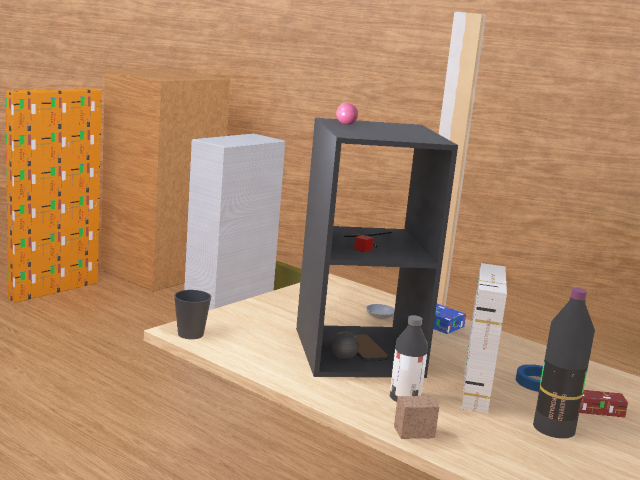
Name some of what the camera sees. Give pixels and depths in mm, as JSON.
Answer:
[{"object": "bottle", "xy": [409, 361], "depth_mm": 1832}, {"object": "phone", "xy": [369, 349], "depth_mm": 2083}]

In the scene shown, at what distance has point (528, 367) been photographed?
2057mm

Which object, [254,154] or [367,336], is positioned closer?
[367,336]

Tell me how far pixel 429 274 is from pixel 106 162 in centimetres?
287.1

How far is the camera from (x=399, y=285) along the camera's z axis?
7.266 feet

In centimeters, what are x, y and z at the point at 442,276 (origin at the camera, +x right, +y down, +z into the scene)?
(48.5, 14.4, 337.6)

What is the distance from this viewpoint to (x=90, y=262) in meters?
4.36

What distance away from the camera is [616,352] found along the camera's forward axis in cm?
415.3

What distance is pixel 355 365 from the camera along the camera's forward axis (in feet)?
6.58

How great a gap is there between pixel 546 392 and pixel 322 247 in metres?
0.57

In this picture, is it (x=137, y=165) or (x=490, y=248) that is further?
(x=490, y=248)

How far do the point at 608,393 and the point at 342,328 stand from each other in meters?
0.67

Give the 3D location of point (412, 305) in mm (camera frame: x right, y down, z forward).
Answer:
(227, 161, 2095)

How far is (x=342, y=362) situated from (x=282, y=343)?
7.26 inches

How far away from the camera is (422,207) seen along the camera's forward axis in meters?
2.05

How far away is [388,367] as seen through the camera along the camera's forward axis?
201.0cm

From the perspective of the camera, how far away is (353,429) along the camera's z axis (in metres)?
1.75

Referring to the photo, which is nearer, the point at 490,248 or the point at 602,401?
the point at 602,401
